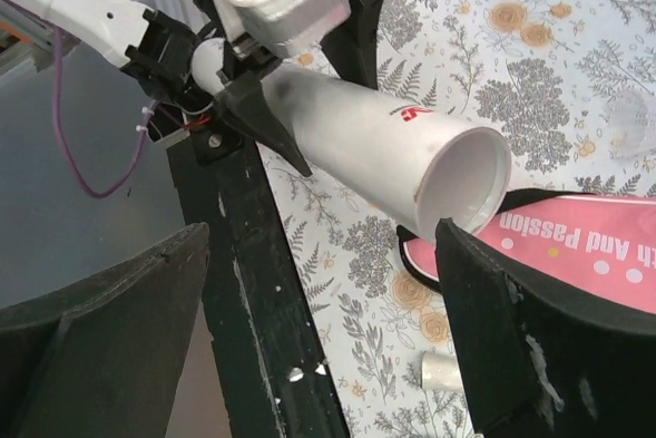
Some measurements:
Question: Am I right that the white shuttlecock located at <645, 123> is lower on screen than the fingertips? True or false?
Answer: False.

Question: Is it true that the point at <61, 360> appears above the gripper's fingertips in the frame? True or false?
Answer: False.

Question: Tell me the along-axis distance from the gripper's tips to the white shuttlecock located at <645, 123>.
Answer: I'd say 22.6 cm.

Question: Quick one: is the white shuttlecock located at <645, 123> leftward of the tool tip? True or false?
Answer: false

